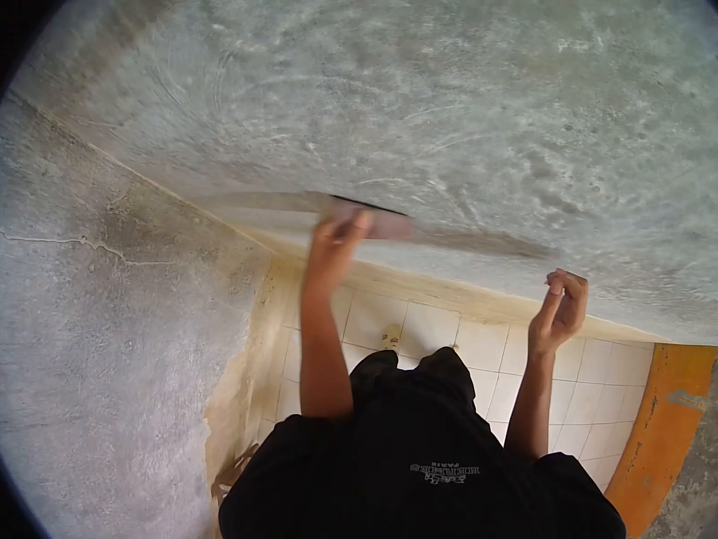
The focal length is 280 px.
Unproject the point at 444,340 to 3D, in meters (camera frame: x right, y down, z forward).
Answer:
(0.466, 0.388, 1.428)

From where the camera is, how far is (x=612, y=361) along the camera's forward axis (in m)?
1.22

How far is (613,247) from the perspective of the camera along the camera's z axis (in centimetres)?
20.5

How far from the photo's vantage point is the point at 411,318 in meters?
1.46

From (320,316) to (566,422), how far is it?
1.83 meters

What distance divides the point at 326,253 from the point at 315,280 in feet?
0.13

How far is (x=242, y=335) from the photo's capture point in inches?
44.22

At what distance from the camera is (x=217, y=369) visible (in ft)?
3.14

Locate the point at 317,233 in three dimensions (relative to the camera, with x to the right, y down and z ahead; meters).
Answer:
(-0.055, -0.047, 0.356)

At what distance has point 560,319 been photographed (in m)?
0.27

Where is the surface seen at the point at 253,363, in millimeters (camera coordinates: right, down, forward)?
(-554, 474, 1290)

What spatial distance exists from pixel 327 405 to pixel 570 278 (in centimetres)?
38.8

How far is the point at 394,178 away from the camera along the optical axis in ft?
0.84

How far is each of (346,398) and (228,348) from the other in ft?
2.67

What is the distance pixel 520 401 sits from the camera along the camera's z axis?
1.133ft

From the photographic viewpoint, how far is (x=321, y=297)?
37.1 centimetres

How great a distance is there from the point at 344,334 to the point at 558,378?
1332 millimetres

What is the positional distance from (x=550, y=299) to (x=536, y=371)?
0.12 m
